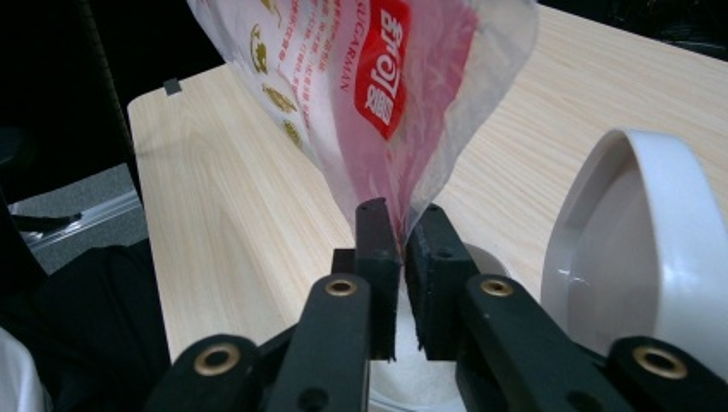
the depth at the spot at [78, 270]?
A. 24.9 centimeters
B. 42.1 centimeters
B
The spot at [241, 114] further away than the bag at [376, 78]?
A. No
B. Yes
B
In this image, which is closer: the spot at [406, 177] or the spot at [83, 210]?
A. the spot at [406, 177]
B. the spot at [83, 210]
A
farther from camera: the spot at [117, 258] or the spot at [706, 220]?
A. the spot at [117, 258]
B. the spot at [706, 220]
A
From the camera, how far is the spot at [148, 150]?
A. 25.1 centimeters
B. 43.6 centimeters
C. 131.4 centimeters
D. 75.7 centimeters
B
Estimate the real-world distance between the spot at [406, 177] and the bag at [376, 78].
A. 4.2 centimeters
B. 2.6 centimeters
B
